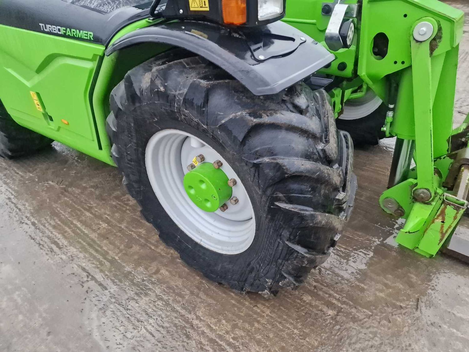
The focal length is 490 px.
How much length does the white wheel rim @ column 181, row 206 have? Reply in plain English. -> 2.4 feet, roughly.
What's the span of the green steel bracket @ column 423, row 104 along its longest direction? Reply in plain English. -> It measures roughly 2.7 feet.
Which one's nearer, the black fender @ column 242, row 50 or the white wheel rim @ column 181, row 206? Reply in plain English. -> Closer: the black fender
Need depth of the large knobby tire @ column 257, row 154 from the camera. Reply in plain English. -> Roughly 6.1 feet from the viewpoint.
